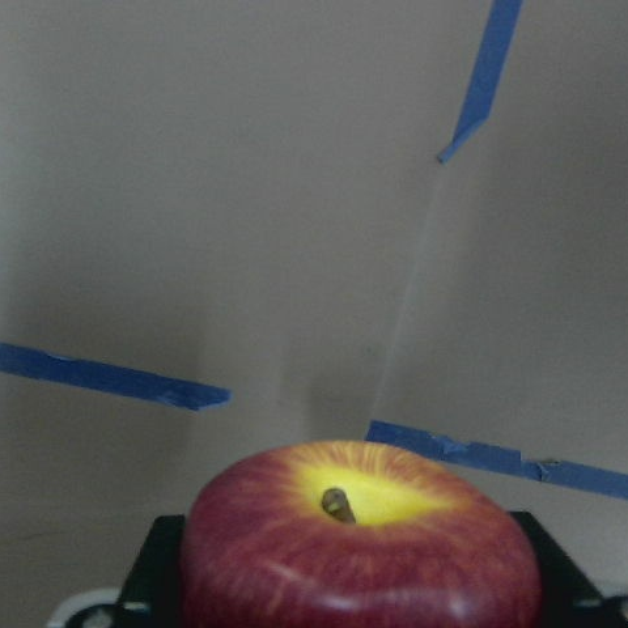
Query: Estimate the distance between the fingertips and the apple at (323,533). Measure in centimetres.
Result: 3.5
